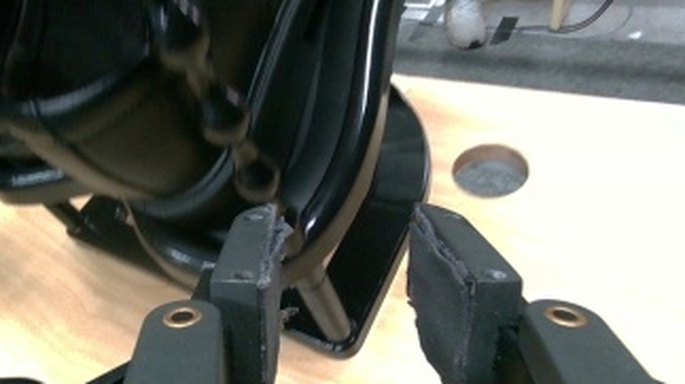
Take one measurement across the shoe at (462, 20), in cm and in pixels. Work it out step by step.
True size: about 10.8 cm
Opposite edges: (446, 20), (482, 20)
Apparent size = 482 - 446 = 36 px
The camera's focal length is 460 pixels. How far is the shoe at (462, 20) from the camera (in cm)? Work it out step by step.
Distance from the camera = focal length * true size / apparent size = 460 * 10.8 / 36 = 138.0 cm
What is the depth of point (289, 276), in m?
0.190
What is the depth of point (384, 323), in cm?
27.1
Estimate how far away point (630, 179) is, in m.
0.282
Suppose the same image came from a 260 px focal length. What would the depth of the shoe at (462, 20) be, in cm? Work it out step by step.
Distance from the camera = focal length * true size / apparent size = 260 * 10.8 / 36 = 78.0 cm
